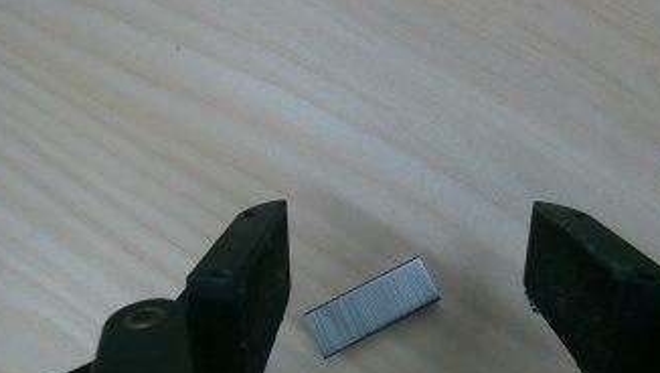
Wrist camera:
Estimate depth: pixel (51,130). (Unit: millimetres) 149 millimetres
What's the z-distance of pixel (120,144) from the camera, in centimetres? 14.5 centimetres
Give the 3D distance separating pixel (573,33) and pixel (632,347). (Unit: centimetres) 10.7 centimetres
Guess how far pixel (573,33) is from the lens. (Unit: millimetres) 135 millimetres
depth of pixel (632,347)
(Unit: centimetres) 6.3 centimetres
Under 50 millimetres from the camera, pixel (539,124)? No
